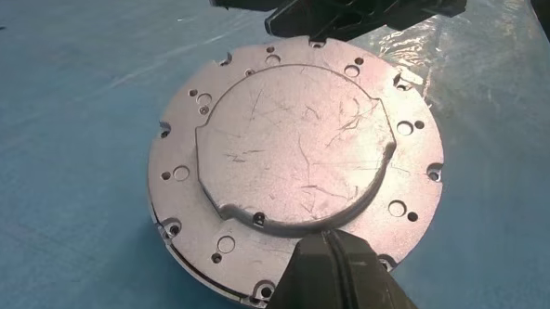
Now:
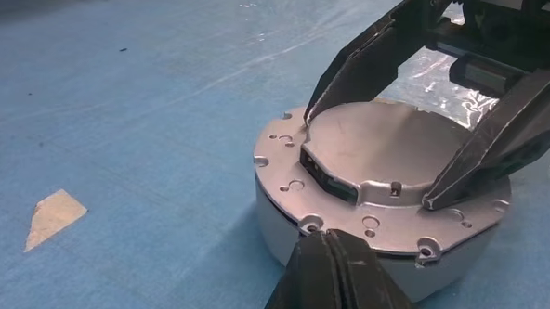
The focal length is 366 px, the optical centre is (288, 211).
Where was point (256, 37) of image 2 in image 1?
[174, 22]
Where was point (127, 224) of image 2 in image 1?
[0, 283]
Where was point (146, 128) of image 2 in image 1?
[30, 140]
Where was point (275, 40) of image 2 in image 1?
[196, 27]
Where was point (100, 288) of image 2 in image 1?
out of view
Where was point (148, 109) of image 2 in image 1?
[34, 112]
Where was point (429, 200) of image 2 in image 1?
moved
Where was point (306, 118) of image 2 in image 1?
moved
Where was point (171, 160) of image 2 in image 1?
[65, 186]
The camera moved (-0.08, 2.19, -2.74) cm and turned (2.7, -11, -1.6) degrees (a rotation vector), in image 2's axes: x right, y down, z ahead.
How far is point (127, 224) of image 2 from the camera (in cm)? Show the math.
Same point in image 1: (0, 283)
Lens distortion: too large to triangulate
Depth by eye ≈ 16.2 cm
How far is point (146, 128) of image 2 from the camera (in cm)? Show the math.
Same point in image 1: (30, 140)
Lens distortion: too large to triangulate
Depth by eye ≈ 22.0 cm
